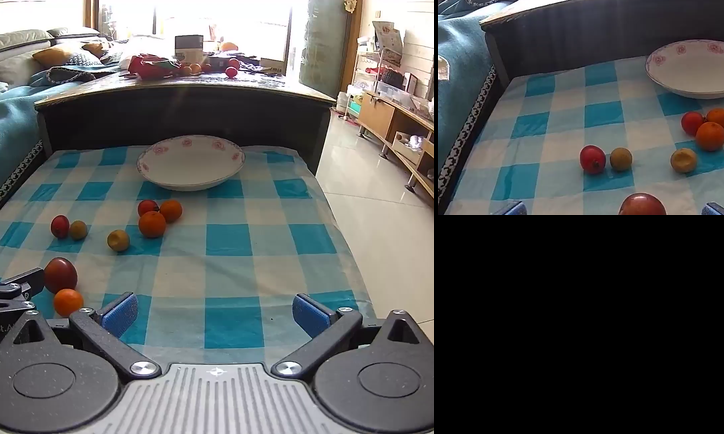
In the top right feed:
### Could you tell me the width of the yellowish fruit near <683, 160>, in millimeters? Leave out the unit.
29

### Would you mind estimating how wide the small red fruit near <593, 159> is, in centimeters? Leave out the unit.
2.8

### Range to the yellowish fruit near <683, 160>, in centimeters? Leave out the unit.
26.7

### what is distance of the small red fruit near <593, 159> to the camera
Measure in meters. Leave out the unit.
0.282

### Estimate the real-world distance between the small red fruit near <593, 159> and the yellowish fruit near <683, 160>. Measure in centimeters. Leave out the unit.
9.5

